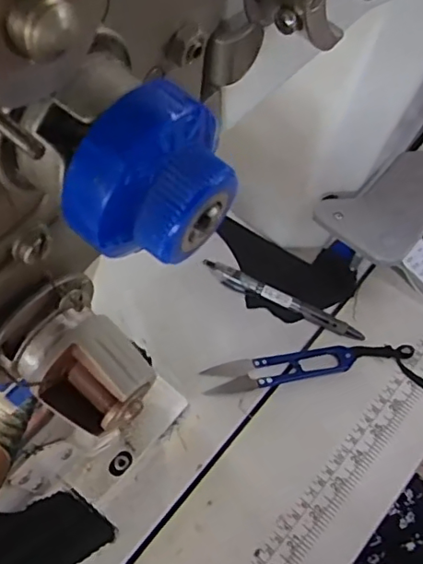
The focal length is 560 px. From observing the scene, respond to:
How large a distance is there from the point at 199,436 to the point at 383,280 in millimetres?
208

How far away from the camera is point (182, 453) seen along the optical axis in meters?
0.413

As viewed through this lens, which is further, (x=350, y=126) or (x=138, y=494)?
(x=138, y=494)

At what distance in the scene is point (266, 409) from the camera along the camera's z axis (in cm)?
42.5

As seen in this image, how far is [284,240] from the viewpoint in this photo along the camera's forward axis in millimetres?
488

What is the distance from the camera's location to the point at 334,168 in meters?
0.373

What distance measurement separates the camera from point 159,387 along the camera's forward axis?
16.74 inches

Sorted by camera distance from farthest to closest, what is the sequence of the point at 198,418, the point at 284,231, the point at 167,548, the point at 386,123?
the point at 284,231, the point at 198,418, the point at 167,548, the point at 386,123

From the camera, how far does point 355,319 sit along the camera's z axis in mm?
465

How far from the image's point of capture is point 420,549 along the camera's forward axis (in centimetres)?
53.8

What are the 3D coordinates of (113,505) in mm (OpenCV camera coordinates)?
(-70, 159, 390)

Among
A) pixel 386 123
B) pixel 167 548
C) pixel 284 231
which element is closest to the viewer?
pixel 386 123

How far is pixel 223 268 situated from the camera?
46.4 centimetres

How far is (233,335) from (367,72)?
232 millimetres

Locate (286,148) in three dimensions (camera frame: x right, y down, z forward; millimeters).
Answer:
(50, -88, 375)

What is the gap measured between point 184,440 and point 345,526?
0.428ft

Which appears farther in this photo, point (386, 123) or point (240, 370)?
point (240, 370)

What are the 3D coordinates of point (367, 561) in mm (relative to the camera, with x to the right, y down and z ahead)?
(151, 272, 525)

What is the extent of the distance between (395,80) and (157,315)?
25.0 cm

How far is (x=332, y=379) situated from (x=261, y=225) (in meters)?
0.147

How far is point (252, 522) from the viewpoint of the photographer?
15.32 inches

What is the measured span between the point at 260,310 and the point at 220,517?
165 millimetres
